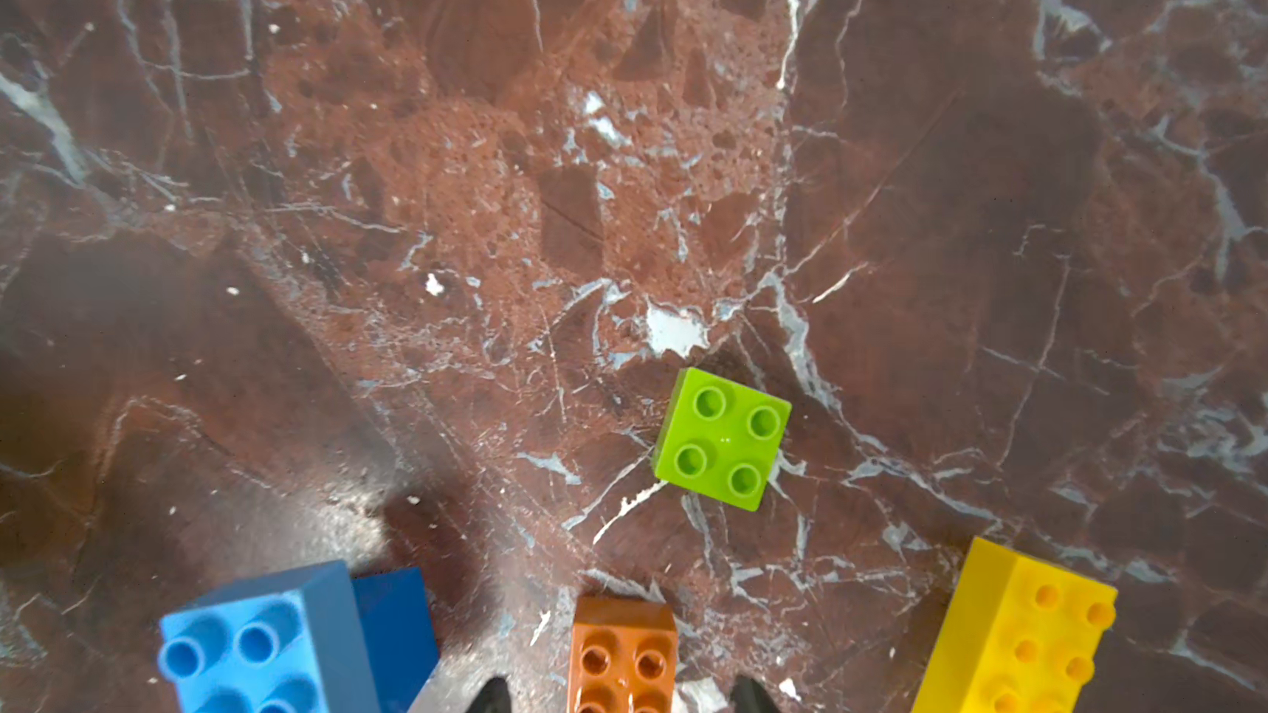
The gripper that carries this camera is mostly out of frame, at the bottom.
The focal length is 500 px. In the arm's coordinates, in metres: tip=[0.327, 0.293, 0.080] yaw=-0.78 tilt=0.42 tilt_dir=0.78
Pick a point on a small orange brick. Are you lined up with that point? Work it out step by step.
Small orange brick: pixel (622, 635)
Going straight down, the gripper lands at: (621, 568)
Gap right in the image ≈ 0.001 m
Gap up in the image ≈ -0.012 m
Image right, in the arm's axes = (cos(yaw), sin(yaw)) = (cos(-0.78), sin(-0.78)) = (0.711, -0.703)
Image up, in the arm's axes = (-sin(yaw), cos(yaw)) = (0.703, 0.711)
Move = gap right * image right + gap up * image up = 0.001 * (0.711, -0.703) + (-0.012) * (0.703, 0.711) = (-0.008, -0.009) m
Goal = tip + move = (0.327, 0.293) + (-0.008, -0.009) = (0.319, 0.284) m
Distance to move = sqrt((-0.008)^2 + (-0.009)^2) = 0.012 m
Lined up (within 0.02 m)? 0.012 < 0.02, so yes
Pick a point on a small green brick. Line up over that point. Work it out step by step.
Small green brick: pixel (720, 435)
Going straight down, the gripper lands at: (621, 568)
Gap right in the image ≈ 0.029 m
Gap up in the image ≈ 0.044 m
Image right, in the arm's axes = (cos(yaw), sin(yaw)) = (cos(-0.78), sin(-0.78)) = (0.711, -0.703)
Image up, in the arm's axes = (-sin(yaw), cos(yaw)) = (0.703, 0.711)
Move = gap right * image right + gap up * image up = 0.029 * (0.711, -0.703) + 0.044 * (0.703, 0.711) = (0.052, 0.011) m
Goal = tip + move = (0.327, 0.293) + (0.052, 0.011) = (0.379, 0.304) m
Distance to move = sqrt(0.052^2 + 0.011^2) = 0.053 m
Already lined up (within 0.02 m)? 0.053 >= 0.02, so no
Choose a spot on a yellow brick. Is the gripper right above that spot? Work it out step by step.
Yellow brick: pixel (1030, 616)
Going straight down, the gripper lands at: (621, 568)
Gap right in the image ≈ 0.122 m
Gap up in the image ≈ -0.006 m
Image right, in the arm's axes = (cos(yaw), sin(yaw)) = (cos(-0.78), sin(-0.78)) = (0.711, -0.703)
Image up, in the arm's axes = (-sin(yaw), cos(yaw)) = (0.703, 0.711)
Move = gap right * image right + gap up * image up = 0.122 * (0.711, -0.703) + (-0.006) * (0.703, 0.711) = (0.083, -0.090) m
Goal = tip + move = (0.327, 0.293) + (0.083, -0.090) = (0.410, 0.203) m
Distance to move = sqrt(0.083^2 + (-0.090)^2) = 0.122 m
Lined up (within 0.02 m)? 0.122 >= 0.02, so no
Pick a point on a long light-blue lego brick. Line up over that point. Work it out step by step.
Long light-blue lego brick: pixel (263, 659)
Going straight down, the gripper lands at: (621, 568)
Gap right in the image ≈ -0.076 m
Gap up in the image ≈ 0.002 m
Image right, in the arm's axes = (cos(yaw), sin(yaw)) = (cos(-0.78), sin(-0.78)) = (0.711, -0.703)
Image up, in the arm's axes = (-sin(yaw), cos(yaw)) = (0.703, 0.711)
Move = gap right * image right + gap up * image up = -0.076 * (0.711, -0.703) + 0.002 * (0.703, 0.711) = (-0.053, 0.055) m
Goal = tip + move = (0.327, 0.293) + (-0.053, 0.055) = (0.274, 0.348) m
Distance to move = sqrt((-0.053)^2 + 0.055^2) = 0.076 m
Already lined up (within 0.02 m)? 0.076 >= 0.02, so no
